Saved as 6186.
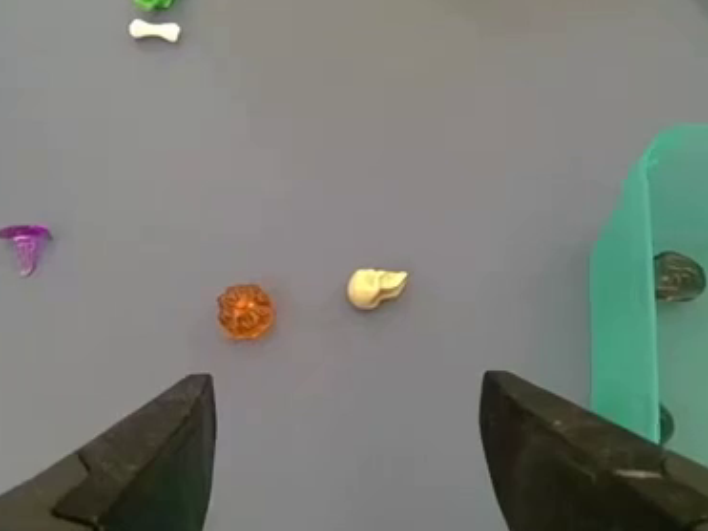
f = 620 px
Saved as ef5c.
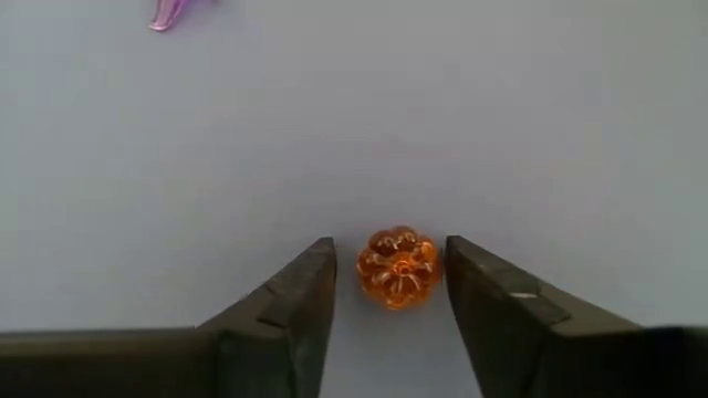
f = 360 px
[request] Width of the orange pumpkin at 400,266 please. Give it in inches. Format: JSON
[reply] {"answer_in": 0.9}
